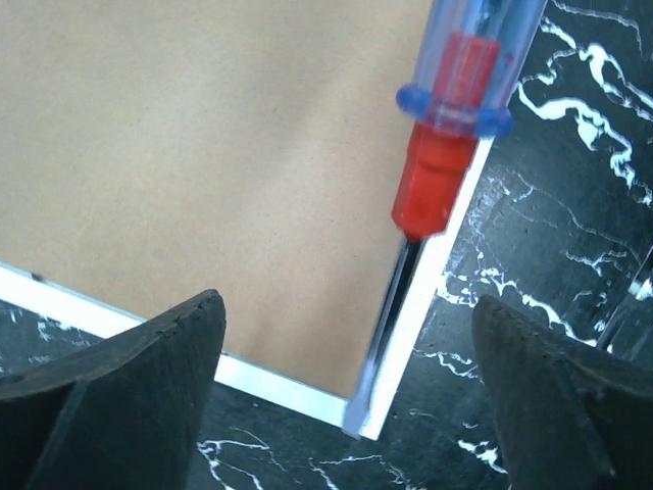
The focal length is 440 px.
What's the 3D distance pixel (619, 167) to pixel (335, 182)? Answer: approx. 19.0 cm
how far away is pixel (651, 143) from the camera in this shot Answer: approx. 28.0 cm
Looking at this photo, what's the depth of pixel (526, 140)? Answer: approx. 27.7 cm
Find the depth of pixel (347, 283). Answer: approx. 25.9 cm
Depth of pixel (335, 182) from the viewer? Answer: approx. 26.2 cm
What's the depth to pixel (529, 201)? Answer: approx. 27.5 cm
